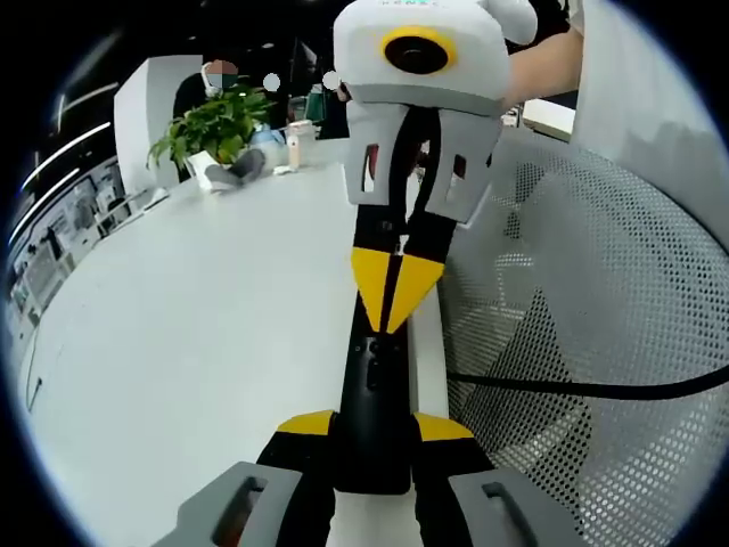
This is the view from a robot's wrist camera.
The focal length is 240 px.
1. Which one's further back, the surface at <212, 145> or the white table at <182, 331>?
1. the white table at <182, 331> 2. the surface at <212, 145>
2.
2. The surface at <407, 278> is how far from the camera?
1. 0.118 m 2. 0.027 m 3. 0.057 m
1.
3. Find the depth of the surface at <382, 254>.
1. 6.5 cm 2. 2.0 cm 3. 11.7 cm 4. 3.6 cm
3.
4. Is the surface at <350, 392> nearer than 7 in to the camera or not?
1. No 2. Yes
2.
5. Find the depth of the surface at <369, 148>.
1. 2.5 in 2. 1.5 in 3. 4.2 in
3.
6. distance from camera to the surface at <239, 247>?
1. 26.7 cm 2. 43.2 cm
1.
